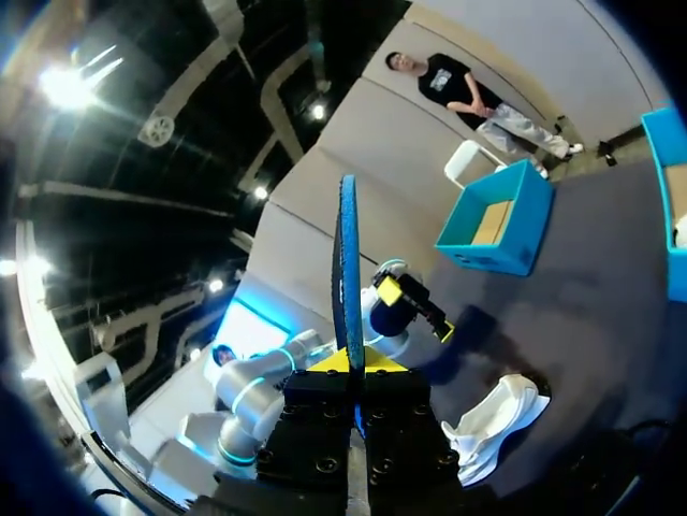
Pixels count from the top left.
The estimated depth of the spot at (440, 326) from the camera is 12.0 inches.
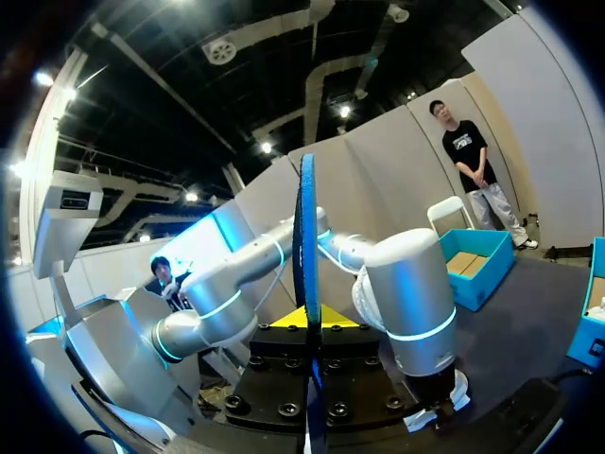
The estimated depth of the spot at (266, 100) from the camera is 158.9 inches.
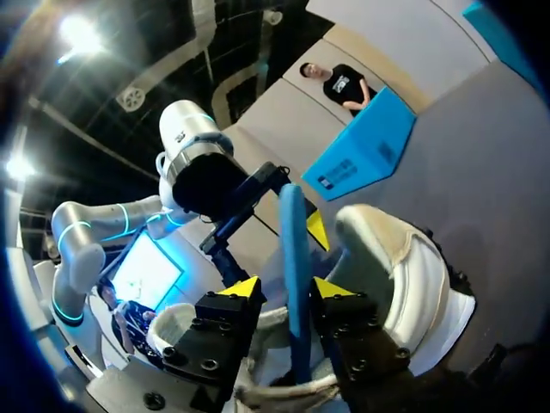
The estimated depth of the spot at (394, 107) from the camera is 15.6 inches.
